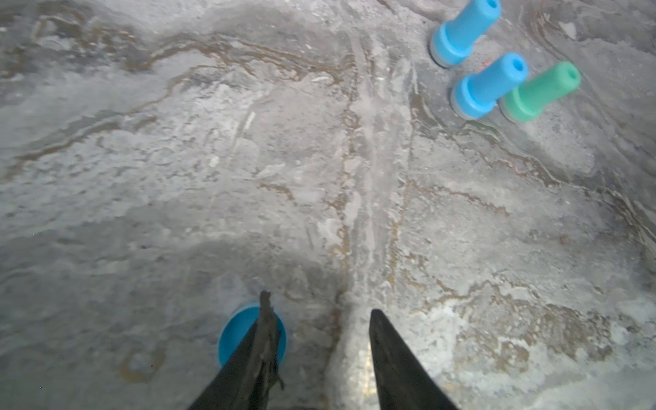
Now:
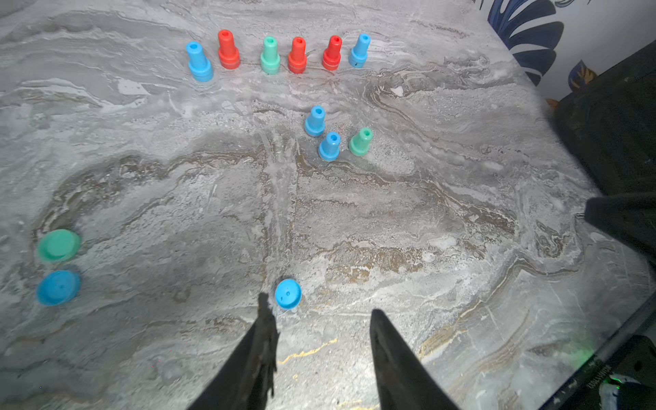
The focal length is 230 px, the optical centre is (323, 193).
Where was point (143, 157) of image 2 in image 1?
[99, 13]
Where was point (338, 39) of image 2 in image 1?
out of view
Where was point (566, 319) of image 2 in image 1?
out of view
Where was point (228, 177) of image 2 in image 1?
[280, 103]
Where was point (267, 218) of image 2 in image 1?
[350, 206]
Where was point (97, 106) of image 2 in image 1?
out of view
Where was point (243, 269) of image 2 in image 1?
[292, 315]
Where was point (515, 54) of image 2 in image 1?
out of view
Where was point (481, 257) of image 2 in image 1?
out of view
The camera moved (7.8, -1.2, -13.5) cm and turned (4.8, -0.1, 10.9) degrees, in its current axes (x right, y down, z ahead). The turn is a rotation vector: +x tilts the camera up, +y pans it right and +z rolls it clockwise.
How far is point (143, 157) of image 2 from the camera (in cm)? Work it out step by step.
Same point in image 1: (99, 13)
Lens distortion: small, but non-square pixels can throw off triangulation
Depth ≈ 24.6 cm
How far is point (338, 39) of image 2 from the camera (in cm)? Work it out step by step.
Same point in image 1: out of view, so can't triangulate
Depth ≈ 31.2 cm
